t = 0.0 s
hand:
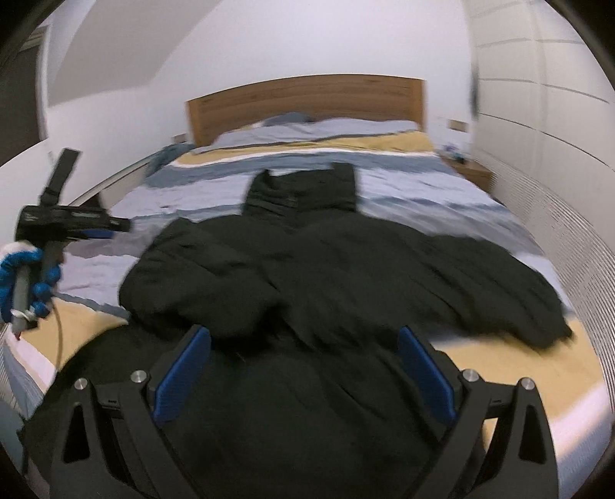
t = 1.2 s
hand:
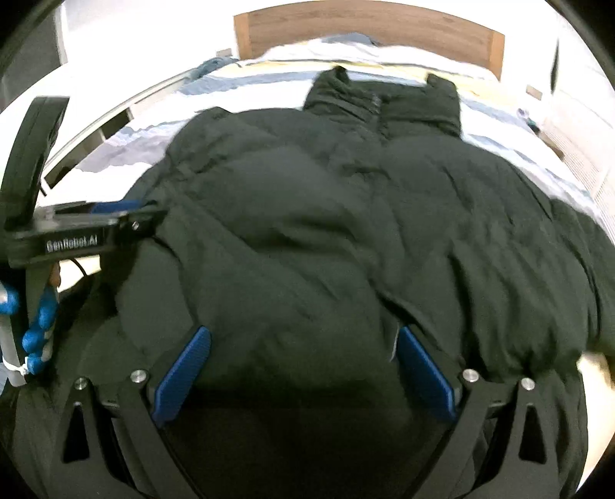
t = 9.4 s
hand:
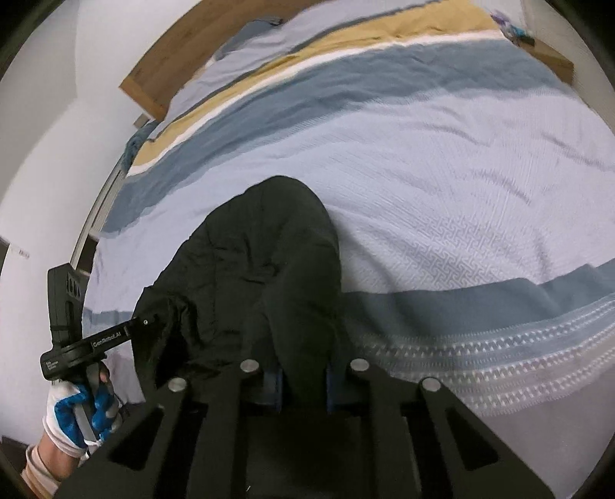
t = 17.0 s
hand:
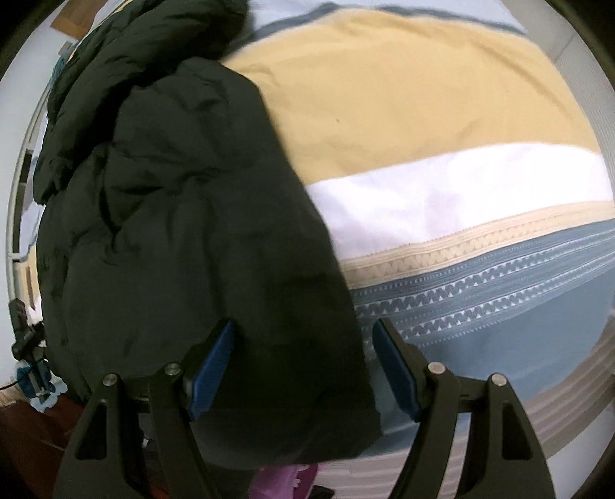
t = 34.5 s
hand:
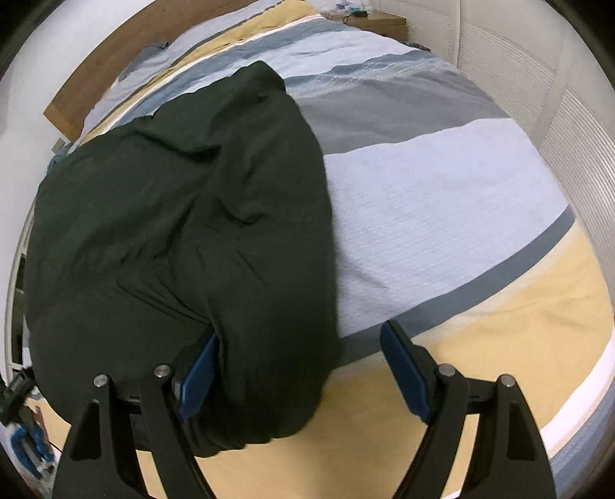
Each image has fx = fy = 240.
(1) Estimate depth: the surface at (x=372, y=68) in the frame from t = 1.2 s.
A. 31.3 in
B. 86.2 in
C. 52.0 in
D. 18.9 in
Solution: A.
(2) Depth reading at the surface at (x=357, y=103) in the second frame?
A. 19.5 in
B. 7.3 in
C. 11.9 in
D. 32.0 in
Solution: C.
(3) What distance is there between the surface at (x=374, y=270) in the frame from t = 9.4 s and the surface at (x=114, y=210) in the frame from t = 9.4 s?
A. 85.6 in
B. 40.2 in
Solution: B.
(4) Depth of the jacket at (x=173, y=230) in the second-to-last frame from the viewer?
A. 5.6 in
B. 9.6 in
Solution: A.
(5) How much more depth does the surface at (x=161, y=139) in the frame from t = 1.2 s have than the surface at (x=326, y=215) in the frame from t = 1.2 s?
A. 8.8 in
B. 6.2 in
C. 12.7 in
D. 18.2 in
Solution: C.
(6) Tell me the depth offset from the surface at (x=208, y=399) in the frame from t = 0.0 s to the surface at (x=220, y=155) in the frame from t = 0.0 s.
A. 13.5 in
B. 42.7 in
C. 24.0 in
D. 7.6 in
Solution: B.
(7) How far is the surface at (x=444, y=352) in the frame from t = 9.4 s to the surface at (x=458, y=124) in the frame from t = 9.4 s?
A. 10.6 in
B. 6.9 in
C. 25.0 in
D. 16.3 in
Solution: A.
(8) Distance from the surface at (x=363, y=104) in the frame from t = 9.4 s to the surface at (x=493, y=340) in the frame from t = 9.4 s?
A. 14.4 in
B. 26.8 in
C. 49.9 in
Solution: A.
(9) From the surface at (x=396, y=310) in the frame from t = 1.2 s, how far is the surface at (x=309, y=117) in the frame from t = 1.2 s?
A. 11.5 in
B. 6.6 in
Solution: A.
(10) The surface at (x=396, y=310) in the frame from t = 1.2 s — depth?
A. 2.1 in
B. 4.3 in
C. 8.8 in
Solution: B.
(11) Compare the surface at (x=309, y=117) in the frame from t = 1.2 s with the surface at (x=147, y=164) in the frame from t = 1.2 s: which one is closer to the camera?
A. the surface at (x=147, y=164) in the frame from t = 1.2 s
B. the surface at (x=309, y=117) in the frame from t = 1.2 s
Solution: B.
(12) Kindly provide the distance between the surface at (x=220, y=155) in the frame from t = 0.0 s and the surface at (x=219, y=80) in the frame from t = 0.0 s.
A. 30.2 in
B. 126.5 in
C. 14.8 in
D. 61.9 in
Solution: A.
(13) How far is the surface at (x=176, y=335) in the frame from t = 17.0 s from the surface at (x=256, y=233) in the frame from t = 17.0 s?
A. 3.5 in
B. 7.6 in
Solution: A.
